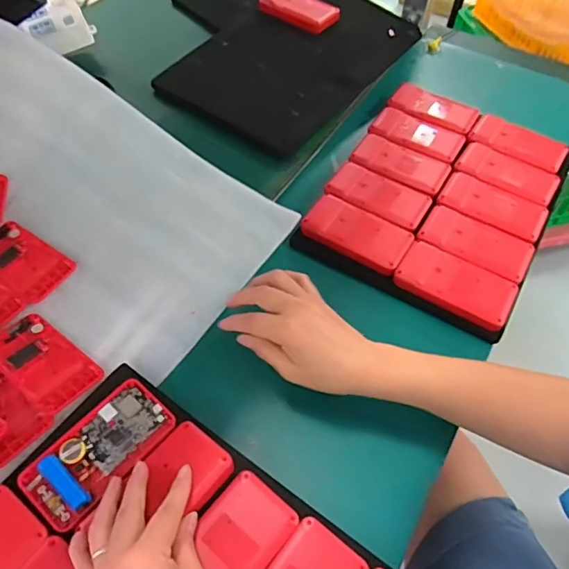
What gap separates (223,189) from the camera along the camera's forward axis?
1.876 ft

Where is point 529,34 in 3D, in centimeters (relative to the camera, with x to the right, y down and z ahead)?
(58.8, -59.9, 118.6)

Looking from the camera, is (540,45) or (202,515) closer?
(202,515)

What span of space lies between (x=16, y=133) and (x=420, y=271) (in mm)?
480

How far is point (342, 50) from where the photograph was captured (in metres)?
0.727

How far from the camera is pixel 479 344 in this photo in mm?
519

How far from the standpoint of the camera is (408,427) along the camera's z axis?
458 millimetres

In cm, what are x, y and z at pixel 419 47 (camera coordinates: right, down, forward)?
(22.4, -39.4, 82.2)

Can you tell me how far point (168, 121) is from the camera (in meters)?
0.653

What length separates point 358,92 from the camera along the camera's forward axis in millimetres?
707

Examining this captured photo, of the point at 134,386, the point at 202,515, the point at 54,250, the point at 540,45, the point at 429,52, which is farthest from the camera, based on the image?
the point at 540,45

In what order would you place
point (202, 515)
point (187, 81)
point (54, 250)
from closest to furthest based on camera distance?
1. point (202, 515)
2. point (54, 250)
3. point (187, 81)

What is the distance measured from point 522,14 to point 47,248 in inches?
47.09

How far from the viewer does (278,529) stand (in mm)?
386

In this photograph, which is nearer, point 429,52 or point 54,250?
point 54,250

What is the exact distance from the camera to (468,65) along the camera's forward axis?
0.816 metres

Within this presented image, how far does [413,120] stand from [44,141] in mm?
463

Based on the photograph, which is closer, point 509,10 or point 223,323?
point 223,323

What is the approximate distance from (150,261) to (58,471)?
224mm

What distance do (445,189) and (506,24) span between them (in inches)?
35.45

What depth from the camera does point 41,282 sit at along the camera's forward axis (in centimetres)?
53.1

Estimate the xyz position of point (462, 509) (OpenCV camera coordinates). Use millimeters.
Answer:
(213, 270, 593)

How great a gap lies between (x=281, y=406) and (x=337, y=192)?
26.5 cm
